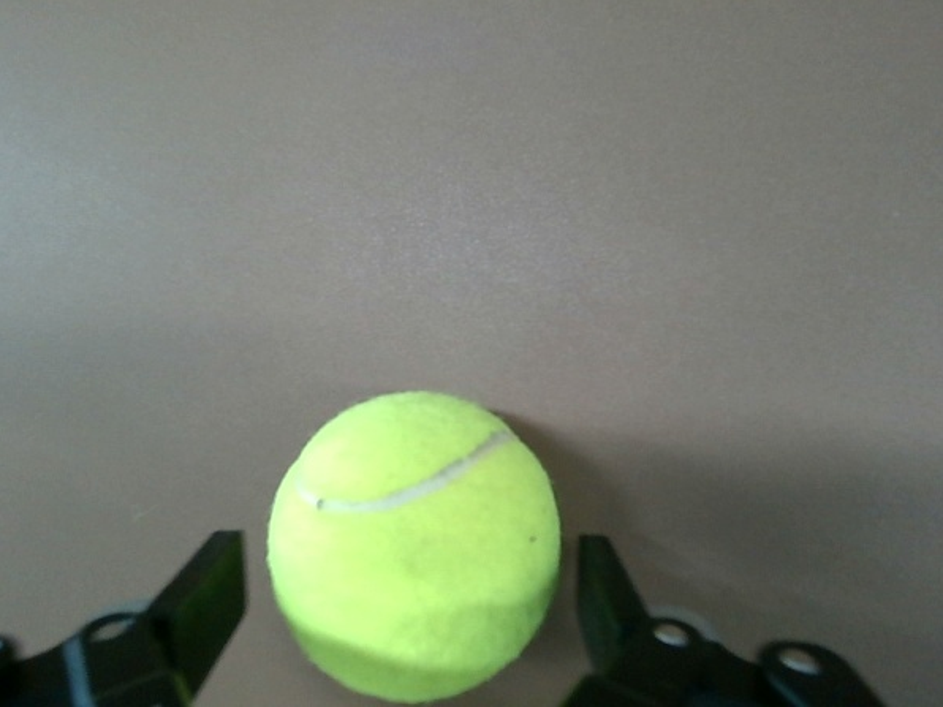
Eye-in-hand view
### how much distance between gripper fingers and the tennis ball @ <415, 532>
Around 4.4 cm, I'd say.

